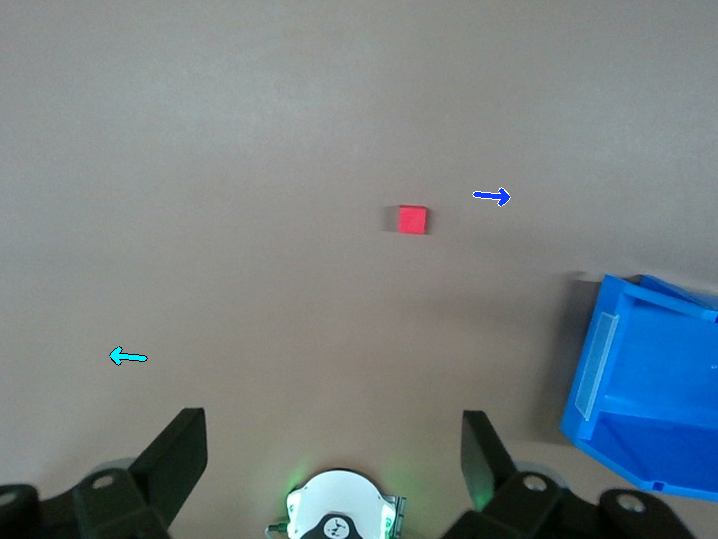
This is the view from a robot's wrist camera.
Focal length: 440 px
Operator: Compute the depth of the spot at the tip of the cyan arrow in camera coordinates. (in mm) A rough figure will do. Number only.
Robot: 710
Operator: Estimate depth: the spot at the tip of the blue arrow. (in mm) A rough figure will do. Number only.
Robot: 595
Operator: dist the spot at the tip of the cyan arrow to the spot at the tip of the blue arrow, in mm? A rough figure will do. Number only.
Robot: 665
